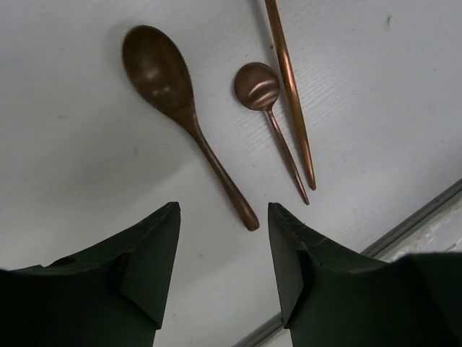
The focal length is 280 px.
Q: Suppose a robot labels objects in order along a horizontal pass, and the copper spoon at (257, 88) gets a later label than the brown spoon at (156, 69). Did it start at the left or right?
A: left
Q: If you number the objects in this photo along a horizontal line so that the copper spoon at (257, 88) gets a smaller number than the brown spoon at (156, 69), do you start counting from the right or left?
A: right
